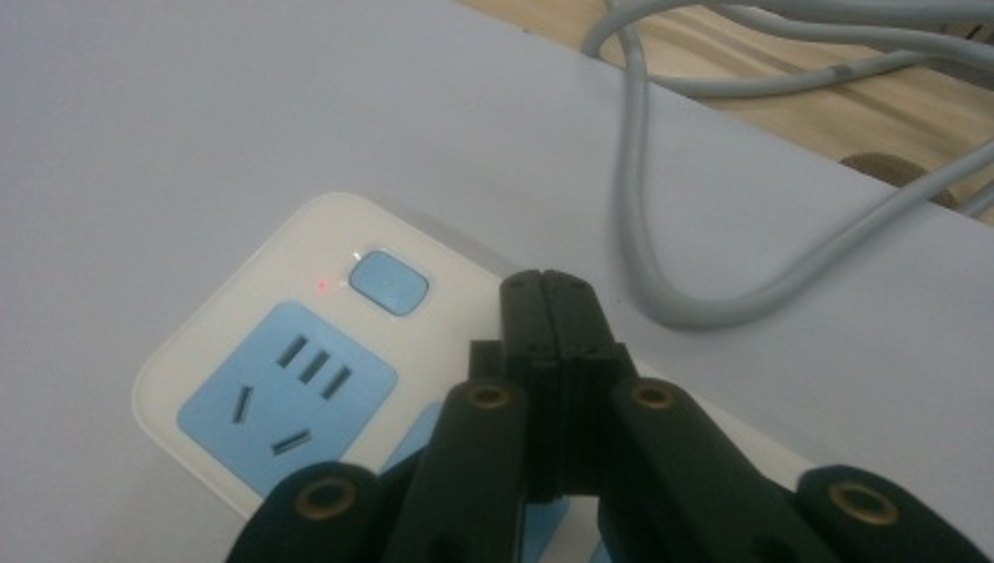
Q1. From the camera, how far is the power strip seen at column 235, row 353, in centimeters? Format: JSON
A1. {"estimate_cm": 11.1}

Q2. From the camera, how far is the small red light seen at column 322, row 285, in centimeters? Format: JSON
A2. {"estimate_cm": 11.8}

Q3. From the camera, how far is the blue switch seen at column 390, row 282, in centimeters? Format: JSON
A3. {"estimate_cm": 11.9}

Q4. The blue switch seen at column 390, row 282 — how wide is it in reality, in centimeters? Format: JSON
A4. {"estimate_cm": 1.2}

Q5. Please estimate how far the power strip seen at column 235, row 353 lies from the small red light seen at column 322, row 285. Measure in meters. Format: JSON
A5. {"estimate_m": 0.023}

